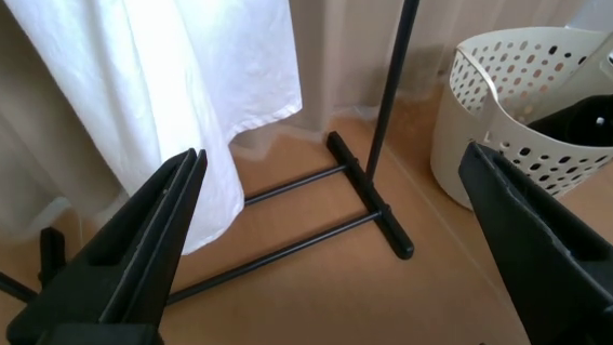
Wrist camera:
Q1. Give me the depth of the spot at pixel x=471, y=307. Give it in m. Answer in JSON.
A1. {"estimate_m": 0.757}

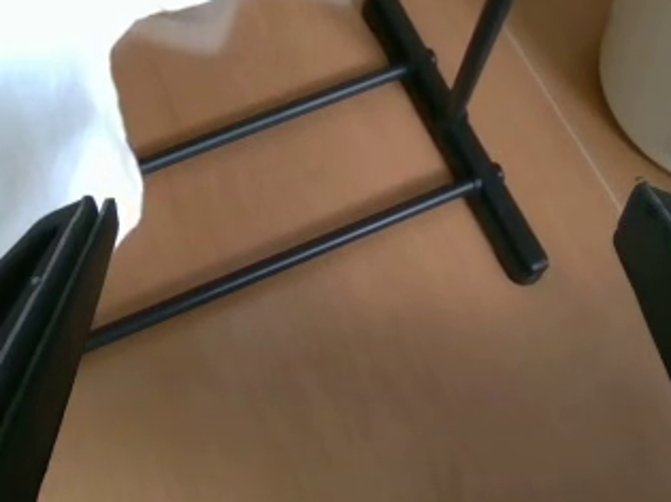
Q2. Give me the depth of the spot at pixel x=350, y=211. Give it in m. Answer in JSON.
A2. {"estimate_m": 0.783}

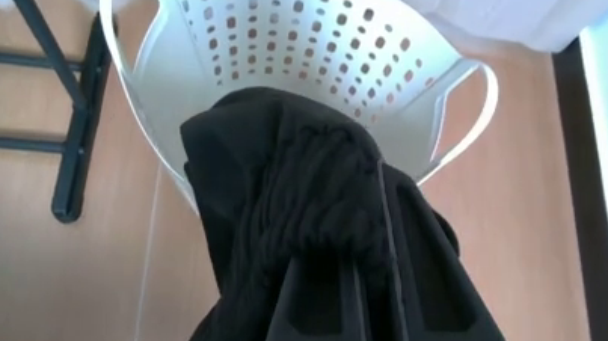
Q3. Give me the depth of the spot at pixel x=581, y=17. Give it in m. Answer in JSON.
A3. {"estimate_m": 1.000}

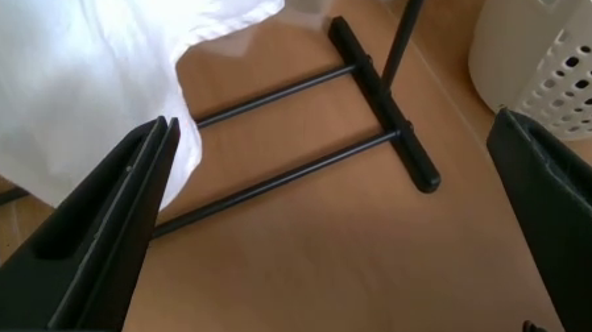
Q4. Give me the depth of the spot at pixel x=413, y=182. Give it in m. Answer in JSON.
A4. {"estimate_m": 0.785}

